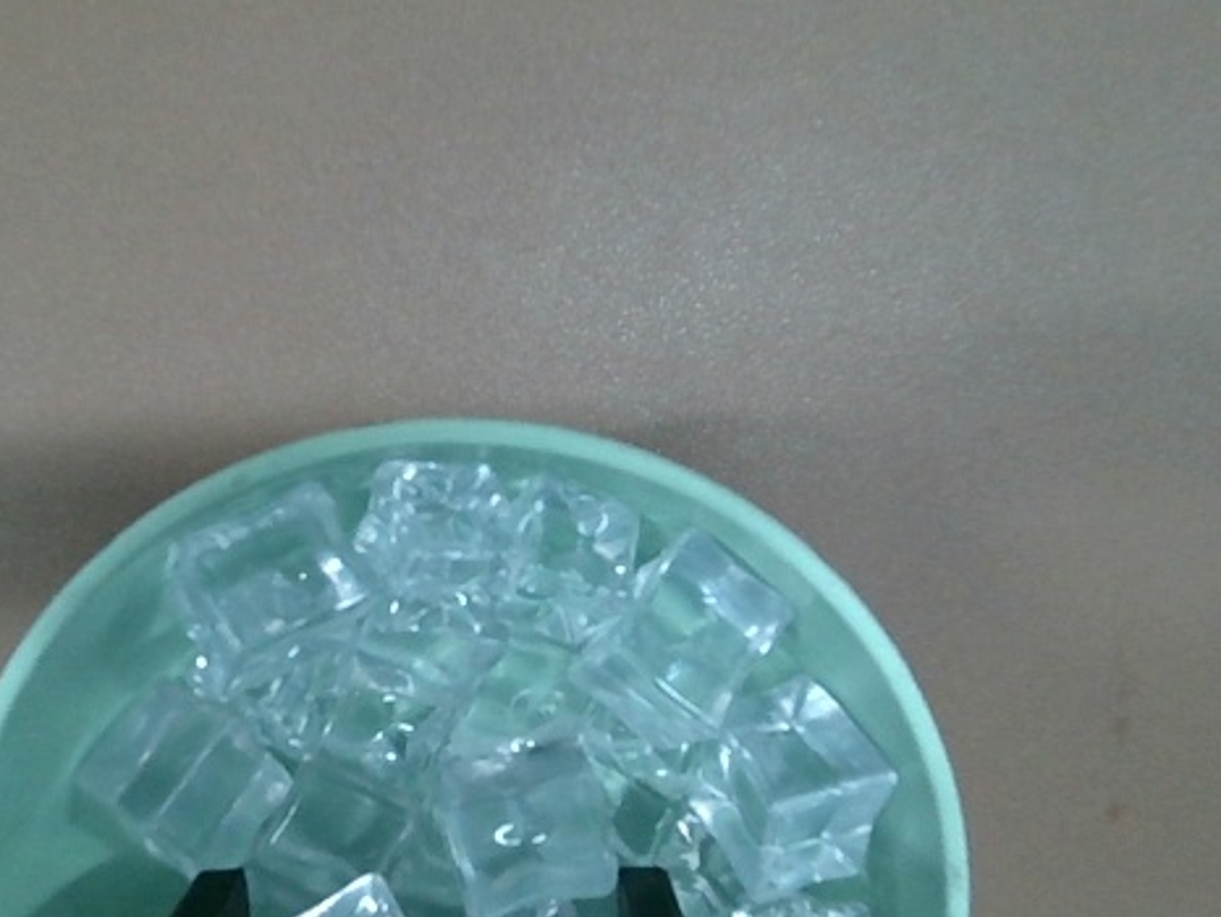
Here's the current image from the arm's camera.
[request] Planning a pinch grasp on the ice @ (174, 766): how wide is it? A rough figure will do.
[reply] 28 mm.
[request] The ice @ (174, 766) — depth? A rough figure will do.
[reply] 158 mm.
